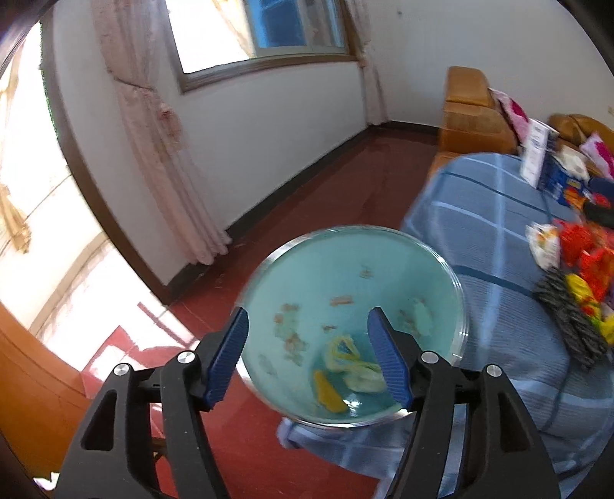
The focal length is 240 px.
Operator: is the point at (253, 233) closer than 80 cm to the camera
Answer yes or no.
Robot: no
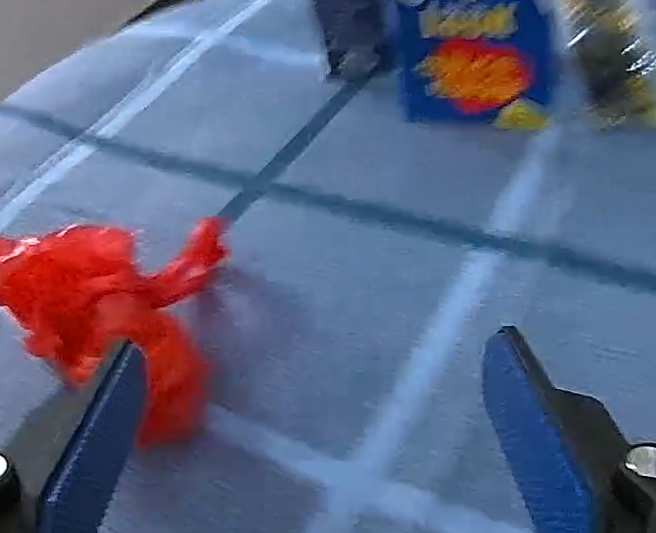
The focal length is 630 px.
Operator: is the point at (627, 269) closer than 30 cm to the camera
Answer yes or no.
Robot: yes
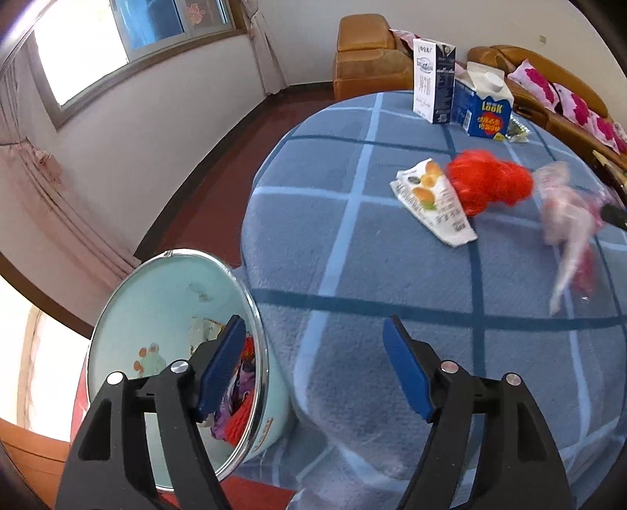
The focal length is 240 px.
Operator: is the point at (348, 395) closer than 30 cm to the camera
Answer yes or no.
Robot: yes
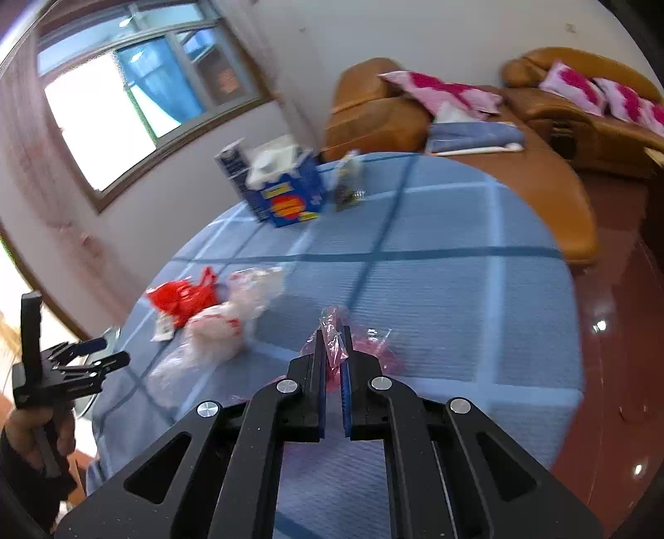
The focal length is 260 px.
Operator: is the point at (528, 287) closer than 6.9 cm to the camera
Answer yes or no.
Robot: no
